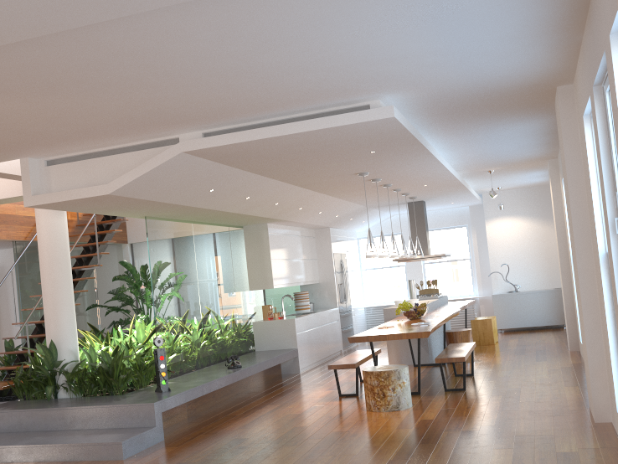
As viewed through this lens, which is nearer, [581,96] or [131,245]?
[581,96]

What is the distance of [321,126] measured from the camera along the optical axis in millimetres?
5863

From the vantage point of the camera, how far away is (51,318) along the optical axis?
7.86 metres

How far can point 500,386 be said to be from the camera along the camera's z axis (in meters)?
8.05

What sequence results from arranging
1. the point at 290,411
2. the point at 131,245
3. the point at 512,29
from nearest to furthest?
1. the point at 512,29
2. the point at 290,411
3. the point at 131,245

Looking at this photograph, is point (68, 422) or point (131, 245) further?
point (131, 245)

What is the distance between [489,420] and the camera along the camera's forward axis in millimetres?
6355

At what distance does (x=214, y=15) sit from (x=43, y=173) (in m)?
3.66

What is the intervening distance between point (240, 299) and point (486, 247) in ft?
20.6

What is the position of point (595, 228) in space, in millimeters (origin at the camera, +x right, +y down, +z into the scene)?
(2061, -26, 5392)

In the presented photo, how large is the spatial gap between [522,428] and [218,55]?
3793 mm

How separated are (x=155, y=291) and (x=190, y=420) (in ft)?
5.14

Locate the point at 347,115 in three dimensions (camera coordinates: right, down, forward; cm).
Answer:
(30, -90, 580)

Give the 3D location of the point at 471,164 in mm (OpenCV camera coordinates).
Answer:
(2216, -920, 10254)

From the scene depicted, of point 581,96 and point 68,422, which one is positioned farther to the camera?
point 68,422

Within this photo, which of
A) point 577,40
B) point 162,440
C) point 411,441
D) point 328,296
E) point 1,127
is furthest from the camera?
point 328,296

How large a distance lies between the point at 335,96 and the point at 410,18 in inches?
62.8

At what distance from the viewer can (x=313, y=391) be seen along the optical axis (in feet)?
29.5

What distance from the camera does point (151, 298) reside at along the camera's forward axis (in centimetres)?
1135

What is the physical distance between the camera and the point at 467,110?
21.9ft

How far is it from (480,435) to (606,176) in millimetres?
2408

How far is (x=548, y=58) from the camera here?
17.0ft

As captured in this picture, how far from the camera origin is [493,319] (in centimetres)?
1248
